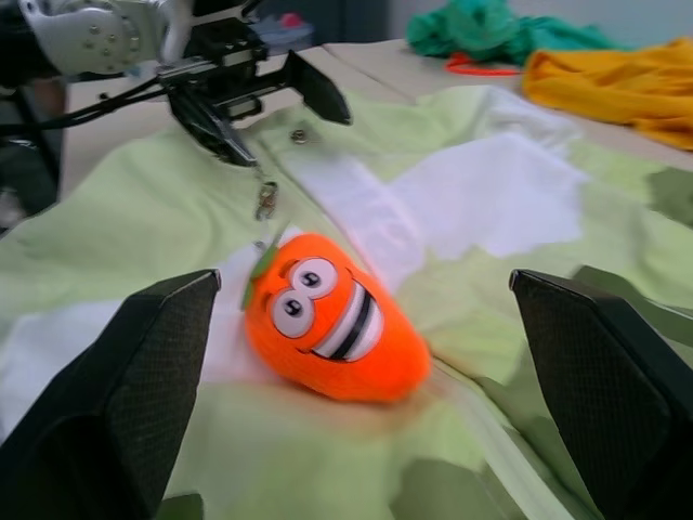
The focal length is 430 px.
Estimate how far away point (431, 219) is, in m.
0.304
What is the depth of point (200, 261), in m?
0.255
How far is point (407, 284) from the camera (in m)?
0.259
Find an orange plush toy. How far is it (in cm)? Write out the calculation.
Location: (323, 324)
Edges: (258, 266), (405, 396)
Size in pixels = √((405 - 258)² + (396 - 266)²) = 196 px
Actual size ≈ 8.4 cm
Distance from the camera = focal length · actual size / size in pixels = 430 · 8.4 / 196 = 18.4 cm
